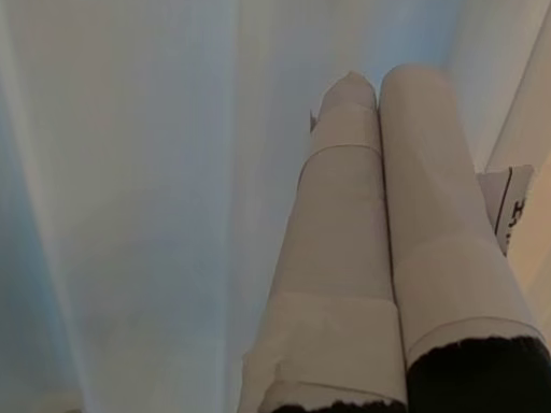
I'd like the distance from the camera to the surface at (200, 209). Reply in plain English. About 0.705 m.
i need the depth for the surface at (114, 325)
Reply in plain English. 0.846 m from the camera.
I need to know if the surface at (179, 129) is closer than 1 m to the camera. yes
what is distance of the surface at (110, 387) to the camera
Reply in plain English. Maybe 0.913 m.
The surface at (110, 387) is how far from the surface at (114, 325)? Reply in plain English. About 0.113 m, straight-line.
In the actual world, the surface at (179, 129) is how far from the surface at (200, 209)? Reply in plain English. About 0.106 m apart.
